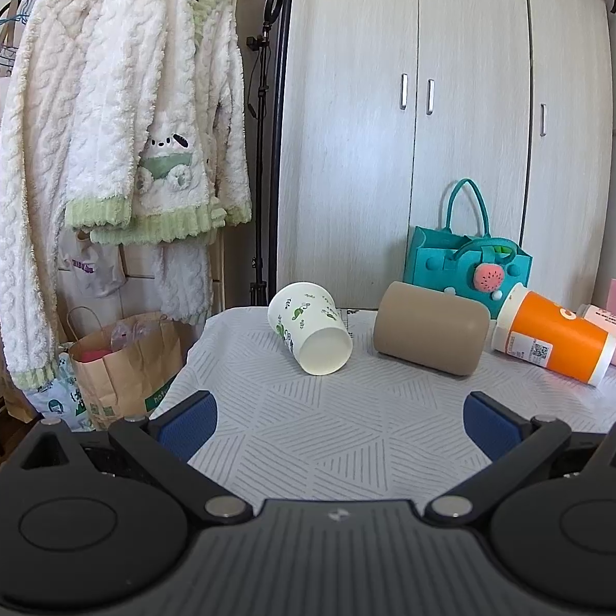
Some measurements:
<question>A card covers exactly one half of the image, right or left. Which half must it be if the paper bag at (125, 383) is showing?</question>
<answer>right</answer>
<question>From the camera's view, the brown cup at (433, 329) is on which side of the white cup at (304, 315): right or left?</question>
<answer>right</answer>
<question>A hand sweeping in sideways from the left side of the frame would come level with which one first, the brown cup at (433, 329) or the orange cup at (536, 332)?</question>
<answer>the brown cup</answer>
<question>To get rid of the orange cup at (536, 332) with a single half-width crop, which side should I cut away, right or left?</question>
<answer>right</answer>
